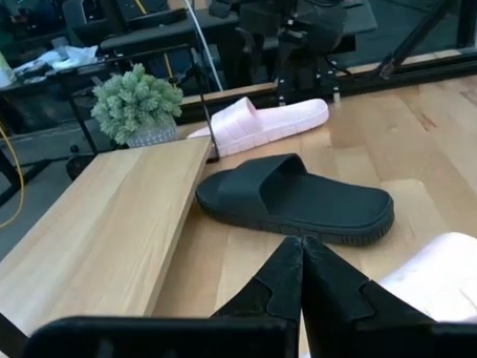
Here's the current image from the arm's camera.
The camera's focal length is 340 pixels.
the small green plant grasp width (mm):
96
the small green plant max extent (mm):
135
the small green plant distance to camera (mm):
554
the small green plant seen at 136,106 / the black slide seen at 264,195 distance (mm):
316
